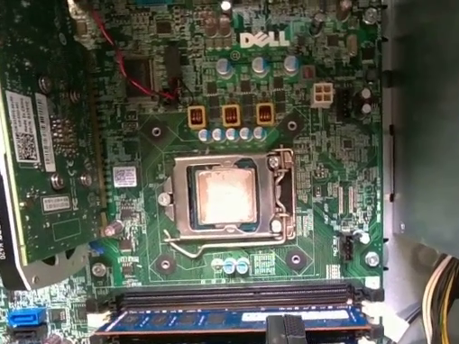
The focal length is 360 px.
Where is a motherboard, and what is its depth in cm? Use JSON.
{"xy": [205, 135], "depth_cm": 19.0}
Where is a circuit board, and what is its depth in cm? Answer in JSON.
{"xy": [149, 132], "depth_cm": 19.7}
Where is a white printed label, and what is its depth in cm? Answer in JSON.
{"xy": [41, 99], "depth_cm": 14.6}
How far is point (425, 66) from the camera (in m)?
0.163
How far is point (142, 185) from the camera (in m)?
0.201
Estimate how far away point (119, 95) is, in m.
0.195
